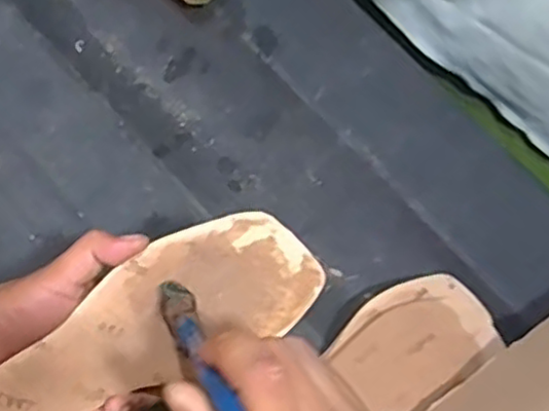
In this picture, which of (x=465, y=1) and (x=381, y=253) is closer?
(x=381, y=253)

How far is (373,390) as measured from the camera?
54.4 cm

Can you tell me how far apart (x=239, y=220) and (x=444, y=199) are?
286 millimetres

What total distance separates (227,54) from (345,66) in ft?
0.354

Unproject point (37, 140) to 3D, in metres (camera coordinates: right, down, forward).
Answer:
(-0.210, -0.058, 0.594)

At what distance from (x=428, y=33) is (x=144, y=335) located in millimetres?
694

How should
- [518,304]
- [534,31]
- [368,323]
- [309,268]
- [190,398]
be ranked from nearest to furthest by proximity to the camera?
[190,398] < [309,268] < [368,323] < [518,304] < [534,31]

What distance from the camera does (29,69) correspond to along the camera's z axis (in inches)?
23.90

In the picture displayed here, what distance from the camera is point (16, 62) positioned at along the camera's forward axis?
0.607 m

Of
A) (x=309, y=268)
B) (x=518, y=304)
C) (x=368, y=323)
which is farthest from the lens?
(x=518, y=304)

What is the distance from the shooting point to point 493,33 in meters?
0.879

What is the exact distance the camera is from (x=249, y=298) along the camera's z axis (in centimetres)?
40.6

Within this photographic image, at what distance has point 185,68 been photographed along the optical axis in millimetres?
662

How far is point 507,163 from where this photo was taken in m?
0.652

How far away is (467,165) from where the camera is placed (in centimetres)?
64.7

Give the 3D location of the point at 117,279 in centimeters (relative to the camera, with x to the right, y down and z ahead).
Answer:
(-9.2, 4.4, 39.9)

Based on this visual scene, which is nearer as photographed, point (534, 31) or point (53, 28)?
point (53, 28)

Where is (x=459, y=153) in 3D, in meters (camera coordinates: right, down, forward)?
(0.158, -0.045, 0.649)

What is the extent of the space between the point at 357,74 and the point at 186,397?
1.479 ft

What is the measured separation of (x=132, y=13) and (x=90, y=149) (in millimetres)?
158

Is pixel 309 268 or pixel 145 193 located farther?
pixel 145 193

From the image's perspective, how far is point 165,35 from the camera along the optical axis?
2.178 feet

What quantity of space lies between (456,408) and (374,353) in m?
0.073
